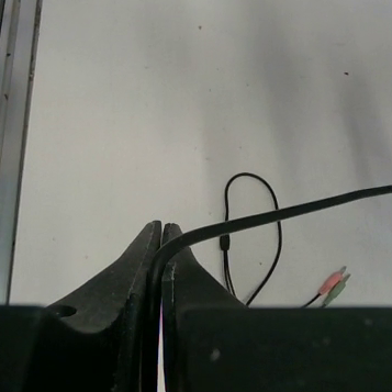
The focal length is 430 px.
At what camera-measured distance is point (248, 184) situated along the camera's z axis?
0.501 m

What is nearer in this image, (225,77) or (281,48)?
(225,77)

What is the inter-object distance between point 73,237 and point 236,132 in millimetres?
230

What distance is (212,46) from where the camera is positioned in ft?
1.873

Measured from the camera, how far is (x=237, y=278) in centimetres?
45.5

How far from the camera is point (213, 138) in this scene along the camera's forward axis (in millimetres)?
515

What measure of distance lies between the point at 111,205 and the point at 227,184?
13.4 cm

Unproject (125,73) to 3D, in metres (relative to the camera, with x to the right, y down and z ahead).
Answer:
(-0.087, -0.151, 0.525)

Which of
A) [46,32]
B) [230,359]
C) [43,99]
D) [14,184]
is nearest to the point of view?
[230,359]

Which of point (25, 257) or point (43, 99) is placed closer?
point (25, 257)

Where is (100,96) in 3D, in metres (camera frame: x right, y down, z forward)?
(-0.114, -0.118, 0.506)

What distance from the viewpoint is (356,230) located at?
506mm

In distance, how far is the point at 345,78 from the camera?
596 mm

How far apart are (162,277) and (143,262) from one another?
0.033 feet

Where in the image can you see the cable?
(356, 197)

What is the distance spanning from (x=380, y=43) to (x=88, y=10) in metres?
0.424

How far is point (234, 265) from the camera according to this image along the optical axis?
460 mm

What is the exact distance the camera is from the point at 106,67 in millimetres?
523
